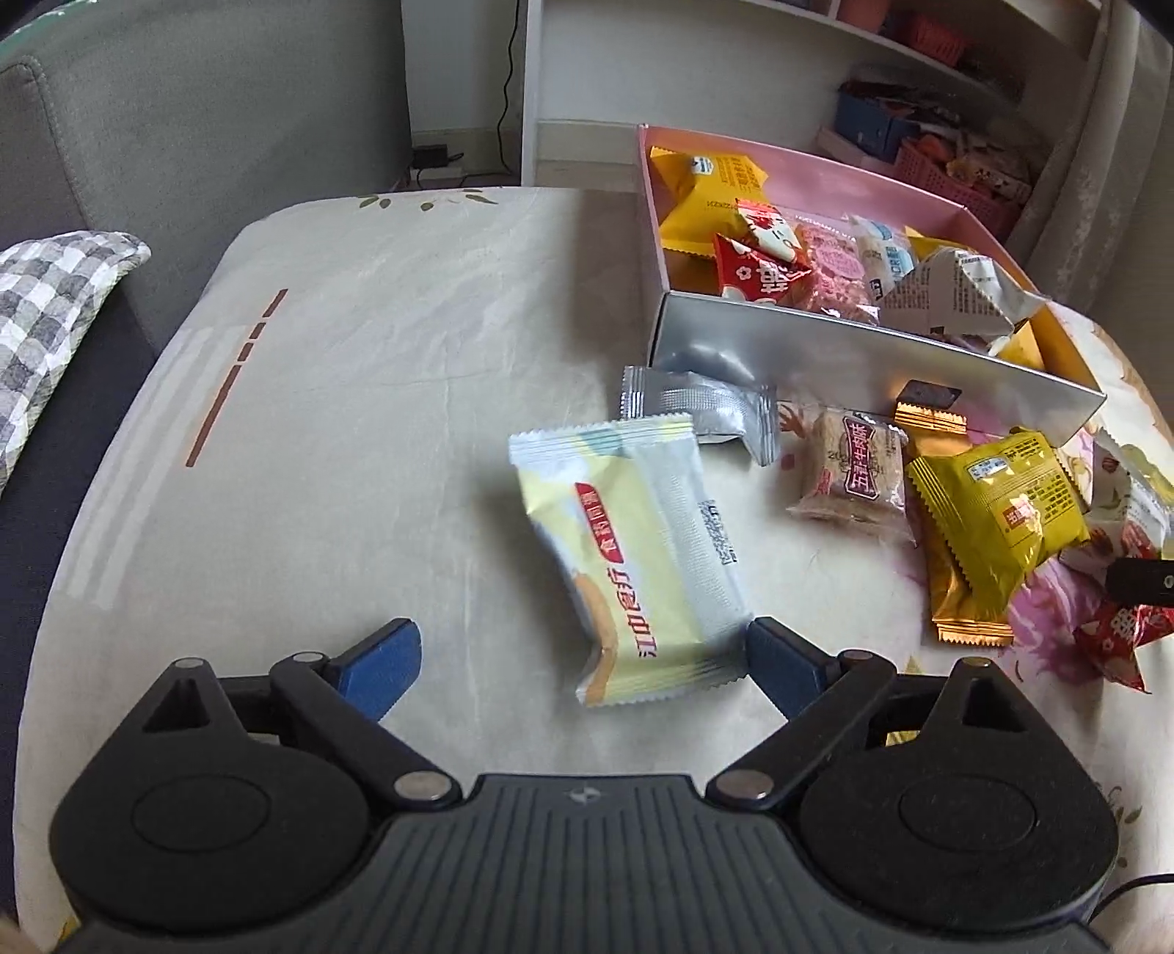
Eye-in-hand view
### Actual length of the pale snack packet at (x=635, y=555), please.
That's around 83 mm.

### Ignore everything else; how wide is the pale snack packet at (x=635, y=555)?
That'd be about 46 mm.

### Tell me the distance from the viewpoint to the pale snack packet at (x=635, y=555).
Depth: 152 mm.

